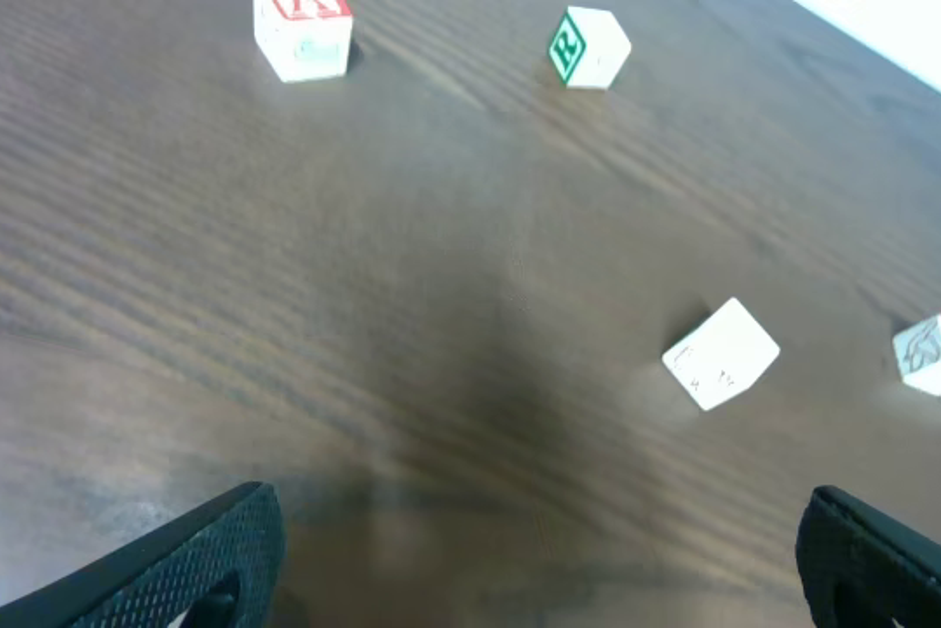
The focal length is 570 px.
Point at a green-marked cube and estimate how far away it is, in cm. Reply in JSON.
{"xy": [588, 49], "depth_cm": 30.1}
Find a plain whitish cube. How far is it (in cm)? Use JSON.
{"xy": [724, 354], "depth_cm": 23.0}
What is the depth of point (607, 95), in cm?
33.4
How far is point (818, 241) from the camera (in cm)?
34.6
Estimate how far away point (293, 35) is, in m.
0.229
